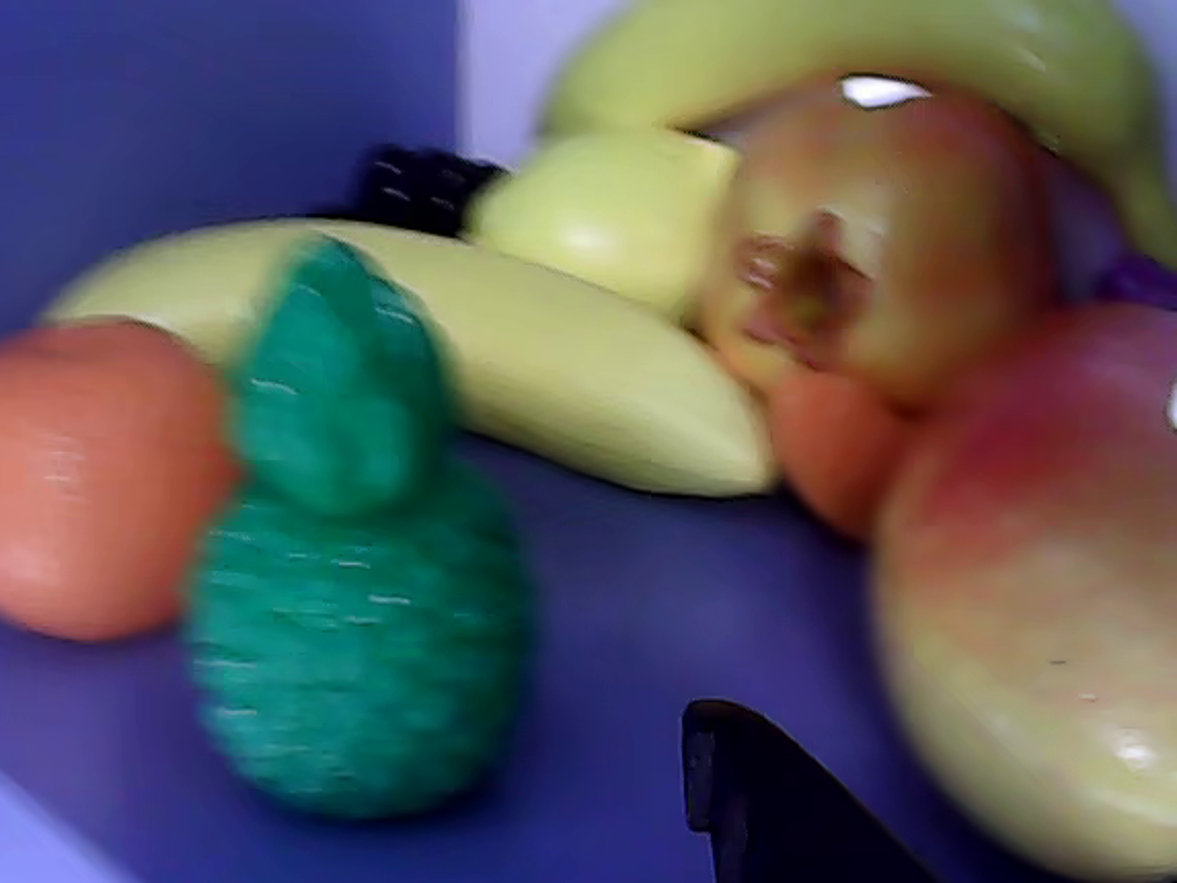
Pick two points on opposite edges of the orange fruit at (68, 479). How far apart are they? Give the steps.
Real size ≈ 5.2 cm
Edges: (6, 619), (139, 324)
Size in pixels = sqrt((139 - 6)^2 + (619 - 324)^2) = 324 px
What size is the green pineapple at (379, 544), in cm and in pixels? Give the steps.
Real size ≈ 5.8 cm
Edges: (319, 811), (428, 332)
Size in pixels = sqrt((428 - 319)^2 + (811 - 332)^2) = 491 px
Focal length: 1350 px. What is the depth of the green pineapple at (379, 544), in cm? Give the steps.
Depth = focal length * real size / size in pixels = 1350 * 5.8 / 491 = 15.9 cm
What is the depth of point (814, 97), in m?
0.30
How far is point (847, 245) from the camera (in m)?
0.23
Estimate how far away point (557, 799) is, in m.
0.18
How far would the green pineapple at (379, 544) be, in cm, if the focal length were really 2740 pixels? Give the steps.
Depth = focal length * real size / size in pixels = 2740 * 5.8 / 491 = 32.4 cm
